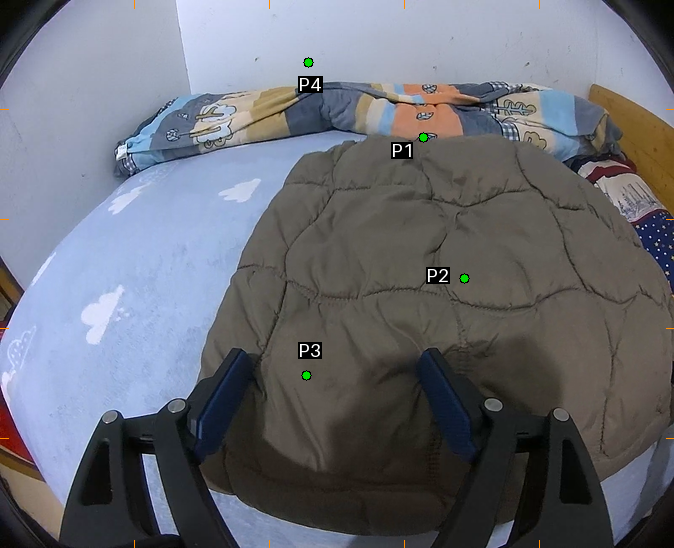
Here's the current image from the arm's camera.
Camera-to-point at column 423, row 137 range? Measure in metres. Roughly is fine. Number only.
0.51
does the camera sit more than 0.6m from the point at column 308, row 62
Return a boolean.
True
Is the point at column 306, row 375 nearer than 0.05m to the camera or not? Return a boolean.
False
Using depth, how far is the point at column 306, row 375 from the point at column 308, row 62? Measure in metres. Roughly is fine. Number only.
1.13
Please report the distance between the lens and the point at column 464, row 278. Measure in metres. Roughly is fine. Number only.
0.13
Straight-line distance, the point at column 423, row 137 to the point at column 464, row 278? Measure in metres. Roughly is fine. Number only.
0.53
